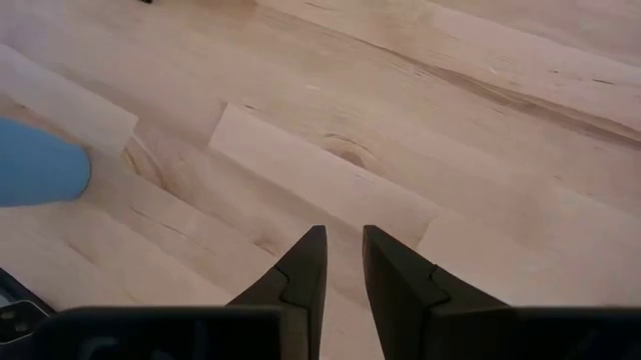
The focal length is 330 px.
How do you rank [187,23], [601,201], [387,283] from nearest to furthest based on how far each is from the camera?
[387,283] < [601,201] < [187,23]

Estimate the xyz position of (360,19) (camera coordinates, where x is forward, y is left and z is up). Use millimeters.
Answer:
(262, -34, 132)

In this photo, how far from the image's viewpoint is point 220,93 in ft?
0.932

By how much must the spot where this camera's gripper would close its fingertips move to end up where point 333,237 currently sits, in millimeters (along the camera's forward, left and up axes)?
(137, -1, -24)

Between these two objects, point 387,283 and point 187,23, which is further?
point 187,23

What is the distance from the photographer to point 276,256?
0.255 m

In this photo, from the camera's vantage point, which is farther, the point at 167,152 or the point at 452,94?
the point at 167,152

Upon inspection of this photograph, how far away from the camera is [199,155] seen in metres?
0.282

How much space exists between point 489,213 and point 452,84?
0.097 m

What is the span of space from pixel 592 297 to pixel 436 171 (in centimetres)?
12.4

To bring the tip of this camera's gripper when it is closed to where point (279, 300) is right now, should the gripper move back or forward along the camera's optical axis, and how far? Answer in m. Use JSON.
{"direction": "back", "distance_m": 0.050}

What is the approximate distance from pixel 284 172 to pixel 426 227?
11.5 cm

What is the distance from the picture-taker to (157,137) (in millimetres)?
294

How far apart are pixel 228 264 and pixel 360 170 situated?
130 millimetres

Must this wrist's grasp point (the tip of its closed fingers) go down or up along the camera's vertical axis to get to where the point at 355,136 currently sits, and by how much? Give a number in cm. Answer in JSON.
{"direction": "up", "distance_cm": 5.3}

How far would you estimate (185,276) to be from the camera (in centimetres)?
27.2

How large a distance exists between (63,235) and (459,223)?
352mm

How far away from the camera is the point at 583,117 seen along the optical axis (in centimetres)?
21.6

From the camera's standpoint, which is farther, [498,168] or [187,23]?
[187,23]

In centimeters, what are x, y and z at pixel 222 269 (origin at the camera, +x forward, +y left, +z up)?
(26.4, 7.8, -7.2)

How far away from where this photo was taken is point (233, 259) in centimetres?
26.3

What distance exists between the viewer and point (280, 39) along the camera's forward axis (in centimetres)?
27.6

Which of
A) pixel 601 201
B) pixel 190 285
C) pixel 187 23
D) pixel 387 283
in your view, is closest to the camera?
pixel 387 283

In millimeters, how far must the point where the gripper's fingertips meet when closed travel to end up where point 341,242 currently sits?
138

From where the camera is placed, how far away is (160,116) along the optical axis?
296 millimetres

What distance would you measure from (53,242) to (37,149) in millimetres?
102

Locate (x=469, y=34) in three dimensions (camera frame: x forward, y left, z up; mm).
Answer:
(240, -113, 110)
